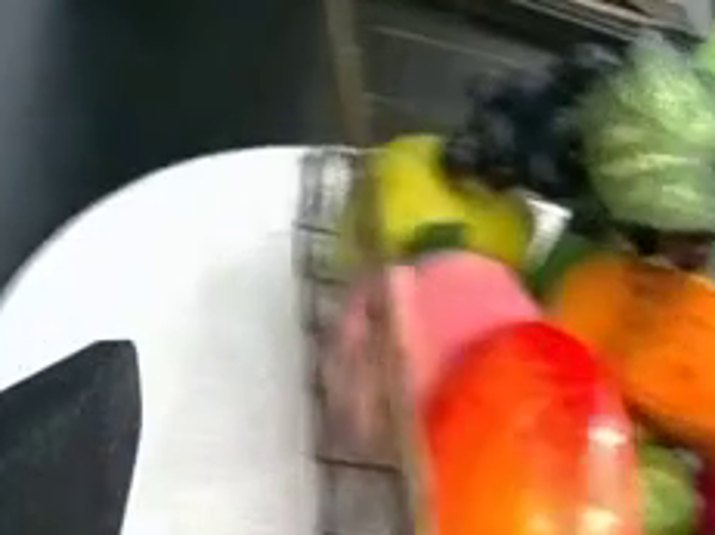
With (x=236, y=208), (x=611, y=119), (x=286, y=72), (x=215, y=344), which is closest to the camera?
(x=611, y=119)

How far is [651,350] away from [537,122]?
0.261ft

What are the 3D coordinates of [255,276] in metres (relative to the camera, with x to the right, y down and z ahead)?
(-0.039, 0.003, 0.391)

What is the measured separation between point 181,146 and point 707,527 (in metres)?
0.259

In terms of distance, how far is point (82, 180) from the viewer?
15.63 inches

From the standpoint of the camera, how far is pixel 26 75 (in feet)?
1.405

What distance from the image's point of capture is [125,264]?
372 millimetres

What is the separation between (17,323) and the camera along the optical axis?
337mm

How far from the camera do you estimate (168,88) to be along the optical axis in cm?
45.8

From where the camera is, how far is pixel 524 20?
625mm

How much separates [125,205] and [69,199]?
0.068 ft

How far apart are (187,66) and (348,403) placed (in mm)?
208

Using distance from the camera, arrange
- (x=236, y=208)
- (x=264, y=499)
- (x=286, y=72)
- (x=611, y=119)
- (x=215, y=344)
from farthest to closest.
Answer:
(x=286, y=72) > (x=236, y=208) > (x=215, y=344) > (x=264, y=499) > (x=611, y=119)

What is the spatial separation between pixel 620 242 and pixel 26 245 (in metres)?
0.207

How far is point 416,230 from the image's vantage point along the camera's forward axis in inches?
13.24

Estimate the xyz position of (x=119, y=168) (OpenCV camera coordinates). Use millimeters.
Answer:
(-95, -40, 409)

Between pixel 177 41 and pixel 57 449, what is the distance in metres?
0.423

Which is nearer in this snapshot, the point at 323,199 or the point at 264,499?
the point at 264,499

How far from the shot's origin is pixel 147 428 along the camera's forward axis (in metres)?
0.327

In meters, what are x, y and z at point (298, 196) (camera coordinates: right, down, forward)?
(-0.025, -0.031, 0.434)

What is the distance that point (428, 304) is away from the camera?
308mm

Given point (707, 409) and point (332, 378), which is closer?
point (707, 409)

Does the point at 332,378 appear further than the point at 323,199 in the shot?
No
